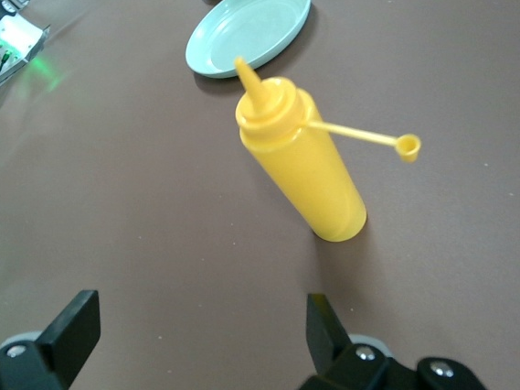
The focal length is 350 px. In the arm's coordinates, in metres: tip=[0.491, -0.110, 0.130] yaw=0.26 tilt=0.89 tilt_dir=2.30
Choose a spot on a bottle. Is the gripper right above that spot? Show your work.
Bottle: at (297, 154)
Spot straight below the gripper: (306, 350)
Gap right in the picture ≈ 0.050 m, after correcting for the viewing angle (in raw pixels, the point is left of the landing spot)
Gap up in the picture ≈ 0.077 m
Picture right, in the arm's axes = (cos(yaw), sin(yaw)) = (cos(0.26), sin(0.26)) = (0.966, 0.257)
Picture up, in the arm's axes = (-sin(yaw), cos(yaw)) = (-0.257, 0.966)
Move = gap right × picture right + gap up × picture up = 0.050 × (0.966, 0.257) + 0.077 × (-0.257, 0.966) = (0.029, 0.087) m
Target = tip + move = (0.491, -0.110) + (0.029, 0.087) = (0.520, -0.023) m
Distance to move = √(0.029² + 0.087²) = 0.092 m
Lined up (within 0.02 m)? 0.092 ≥ 0.02, so no
